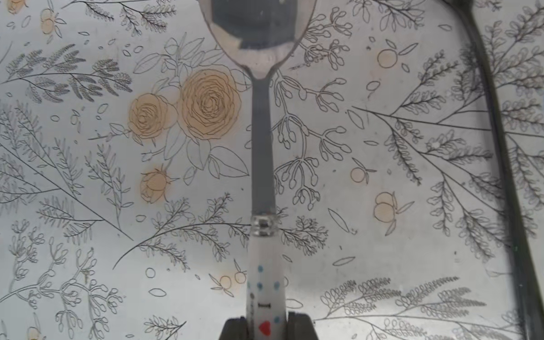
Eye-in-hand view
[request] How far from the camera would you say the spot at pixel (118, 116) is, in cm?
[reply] The spot at pixel (118, 116) lies at roughly 18.8 centimetres from the camera.
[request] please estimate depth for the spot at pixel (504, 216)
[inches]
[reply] The estimated depth of the spot at pixel (504, 216) from the camera is 5.4 inches.
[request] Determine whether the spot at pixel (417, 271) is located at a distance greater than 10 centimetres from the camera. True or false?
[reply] true
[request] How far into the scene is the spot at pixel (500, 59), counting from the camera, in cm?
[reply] The spot at pixel (500, 59) has a depth from the camera of 13.7 centimetres.
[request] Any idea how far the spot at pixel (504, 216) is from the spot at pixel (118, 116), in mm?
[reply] Between the spot at pixel (504, 216) and the spot at pixel (118, 116), the distance is 208 millimetres.
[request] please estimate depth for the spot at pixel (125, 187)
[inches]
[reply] In camera coordinates, the spot at pixel (125, 187) has a depth of 7.3 inches.
